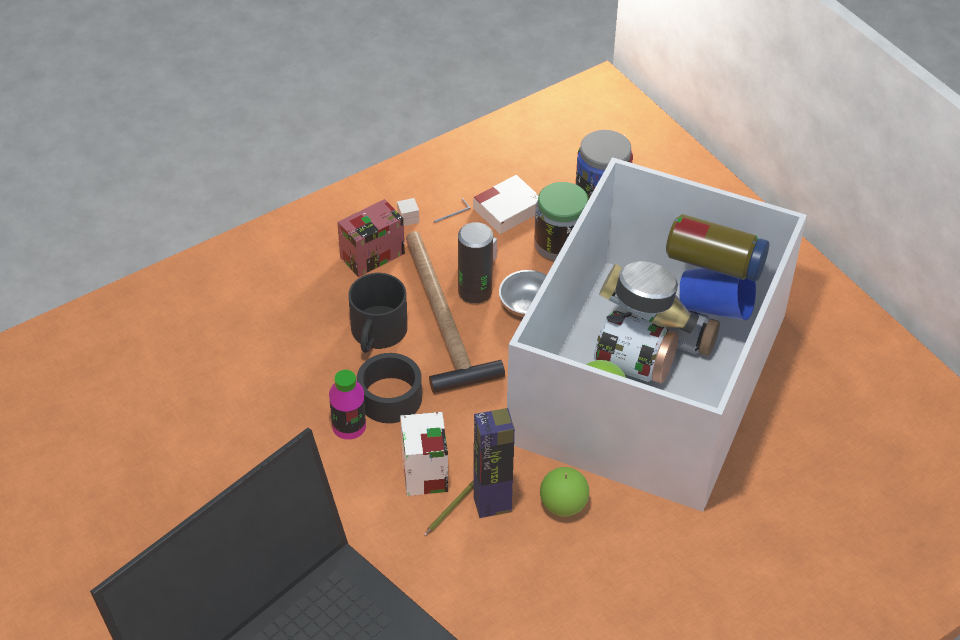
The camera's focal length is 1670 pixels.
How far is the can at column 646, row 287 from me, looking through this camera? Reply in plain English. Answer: Its depth is about 2.35m.
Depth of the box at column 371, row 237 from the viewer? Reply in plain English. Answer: Somewhere near 2.57m.
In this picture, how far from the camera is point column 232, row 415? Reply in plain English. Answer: 2.44m from the camera.
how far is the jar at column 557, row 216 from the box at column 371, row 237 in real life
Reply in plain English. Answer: The distance is about 0.29m.
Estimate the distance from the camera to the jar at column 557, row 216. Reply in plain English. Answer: I'd say 2.57m.
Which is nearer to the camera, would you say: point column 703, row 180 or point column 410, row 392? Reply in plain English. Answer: The nearer one is point column 410, row 392.
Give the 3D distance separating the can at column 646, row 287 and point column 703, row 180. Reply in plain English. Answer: They're about 0.48m apart.
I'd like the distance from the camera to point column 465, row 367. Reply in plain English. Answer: 2.47m from the camera.
